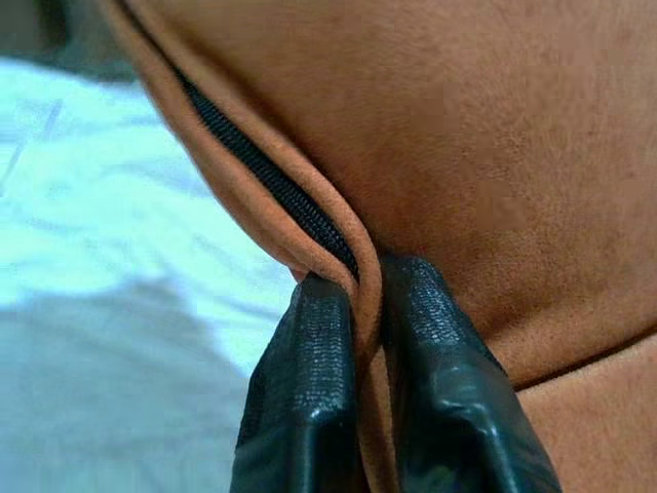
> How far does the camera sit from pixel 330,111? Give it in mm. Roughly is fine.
I'd say 83 mm.
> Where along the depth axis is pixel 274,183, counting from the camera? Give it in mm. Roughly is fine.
It's roughly 87 mm from the lens.
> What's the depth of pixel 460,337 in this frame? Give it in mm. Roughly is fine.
It's 64 mm away.
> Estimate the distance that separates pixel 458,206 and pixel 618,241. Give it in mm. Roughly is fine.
Close to 42 mm.
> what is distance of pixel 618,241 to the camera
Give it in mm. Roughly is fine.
Pixel 618,241 sits about 95 mm away.
